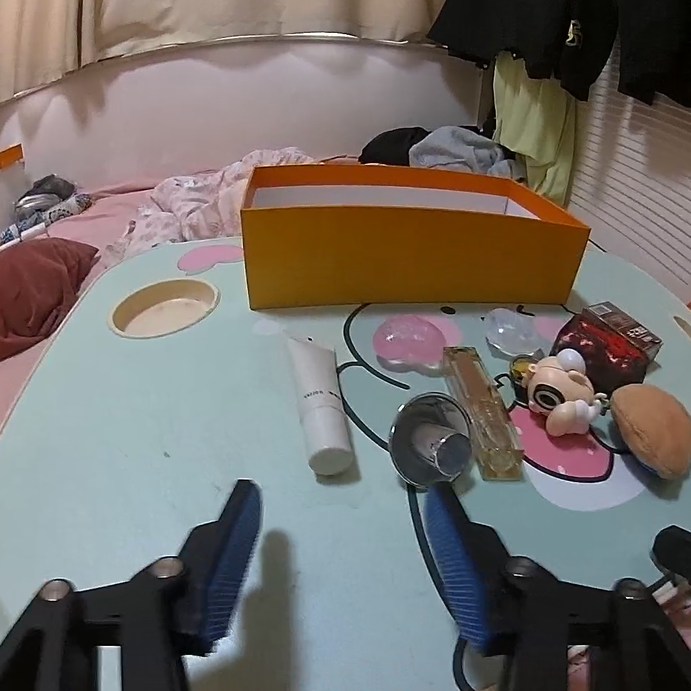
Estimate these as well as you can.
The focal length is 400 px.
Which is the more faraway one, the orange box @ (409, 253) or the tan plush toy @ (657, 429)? That's the orange box.
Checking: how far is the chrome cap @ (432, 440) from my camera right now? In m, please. 0.142 m, roughly.
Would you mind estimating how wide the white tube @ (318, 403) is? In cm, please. Maybe 1.8 cm.
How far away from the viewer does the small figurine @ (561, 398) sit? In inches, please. The camera is 6.3 in from the small figurine @ (561, 398).
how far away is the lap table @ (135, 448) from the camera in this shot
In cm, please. Roughly 16.0 cm.
